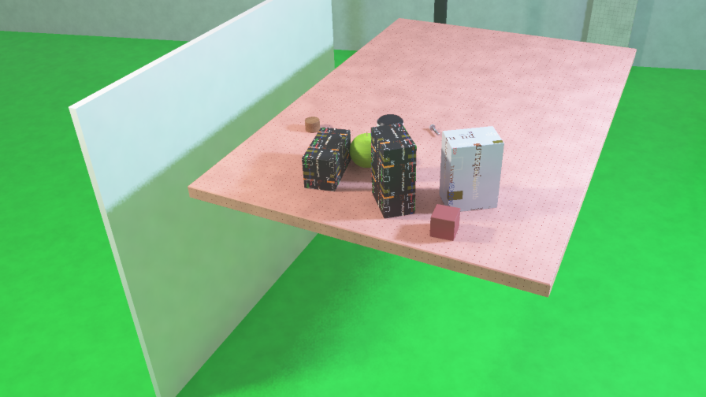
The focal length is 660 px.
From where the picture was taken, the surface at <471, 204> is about one hundred twenty-six centimetres away.
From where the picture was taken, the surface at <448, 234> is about one hundred nineteen centimetres away.
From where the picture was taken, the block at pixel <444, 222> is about one hundred seventeen centimetres away.
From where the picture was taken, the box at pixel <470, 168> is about one hundred twenty-one centimetres away.
